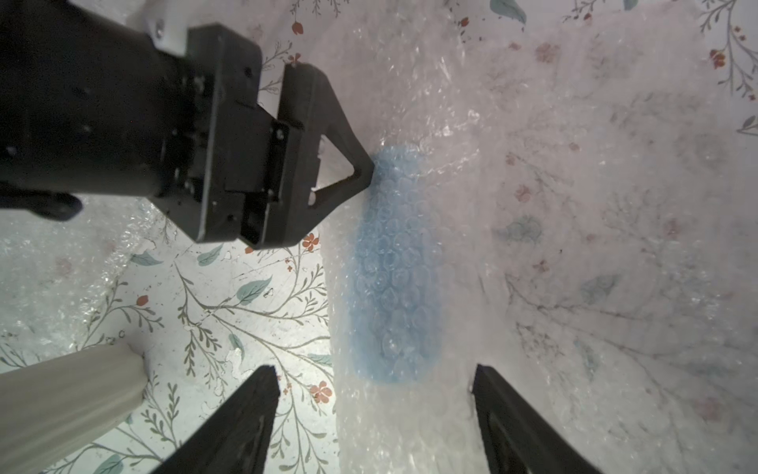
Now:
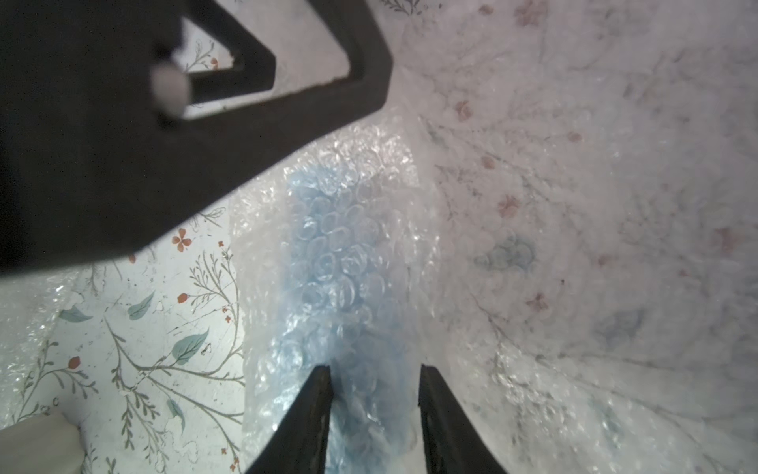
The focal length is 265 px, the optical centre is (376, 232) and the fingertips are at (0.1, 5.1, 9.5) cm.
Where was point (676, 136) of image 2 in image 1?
[644, 153]
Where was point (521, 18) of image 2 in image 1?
[541, 56]
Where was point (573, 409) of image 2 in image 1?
[563, 346]
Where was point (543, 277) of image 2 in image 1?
[546, 247]
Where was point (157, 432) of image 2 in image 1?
[218, 362]
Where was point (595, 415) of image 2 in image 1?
[578, 351]
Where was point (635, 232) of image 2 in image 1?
[613, 219]
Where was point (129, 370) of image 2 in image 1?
[195, 308]
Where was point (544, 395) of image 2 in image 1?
[542, 335]
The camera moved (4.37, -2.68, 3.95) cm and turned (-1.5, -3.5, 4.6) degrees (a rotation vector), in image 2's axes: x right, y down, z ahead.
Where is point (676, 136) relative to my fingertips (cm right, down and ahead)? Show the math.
Same point in image 1: (644, 153)
Lens distortion: small
Without the rotation = (644, 153) rotated by (1.5, 3.5, -4.6) degrees = (674, 116)
Shift in y = 116 − 136 = -20 px
Pixels from centre = 116 − 232 = -116 px
Depth = (focal length × move down − pixels from centre × move ahead) / shift = (265 × (-2.68) − (-116) × 3.95) / (-20) = (-710.2 − (-458.2)) / (-20) = -252 / (-20) = 12.6 cm
Right of the camera ≈ 14.3 cm
Down from the camera ≈ -4.3 cm
Offset = (right, down, depth) − fingertips = (14.3, -4.3, 12.6) − (0.1, 5.1, 9.5) = (14.2, -9.4, 3.1) cm
Would the fingertips close on that exact spot? no
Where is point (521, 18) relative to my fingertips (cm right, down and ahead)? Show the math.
Same point in image 1: (541, 56)
Lens distortion: small
Without the rotation = (541, 56) rotated by (1.5, 3.5, -4.6) degrees = (552, 24)
Shift in x = 552 − 521 = 31 px
Pixels from centre = 552 − 376 = 176 px
Depth = (focal length × move right − pixels from centre × move ahead) / shift = (265 × 4.37 − 176 × 3.95) / 31 = (1158.05 − 695.2) / 31 = 462.85 / 31 = 14.9 cm
Right of the camera ≈ 8.2 cm
Down from the camera ≈ -11.2 cm
Offset = (right, down, depth) − fingertips = (8.2, -11.2, 14.9) − (0.1, 5.1, 9.5) = (8.1, -16.3, 5.4) cm
Would the fingertips close on that exact spot? no
